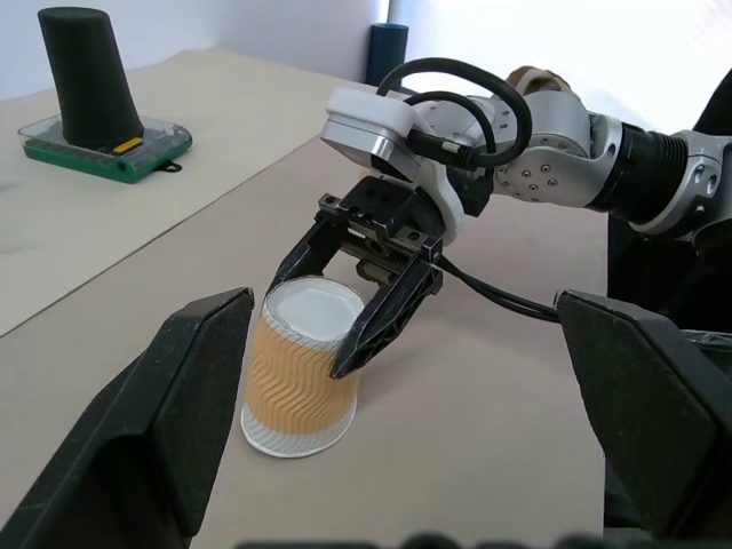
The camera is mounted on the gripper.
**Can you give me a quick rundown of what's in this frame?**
A silver and white robot arm with a black two-finger gripper is at a paper cup with a tan wavy sleeve, which sits upside down on a light tabletop. A dark tapered object stands on a green and clear case toward the back left. Black gripper jaws from the camera side frame the left and right edges.

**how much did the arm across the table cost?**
Can't tell from the photo.

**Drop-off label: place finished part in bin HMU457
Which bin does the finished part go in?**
The finished part goes in bin HMU457.

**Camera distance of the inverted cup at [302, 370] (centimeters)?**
22.3

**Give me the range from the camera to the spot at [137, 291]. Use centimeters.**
34.7

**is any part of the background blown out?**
Yes, the upper right is very bright.

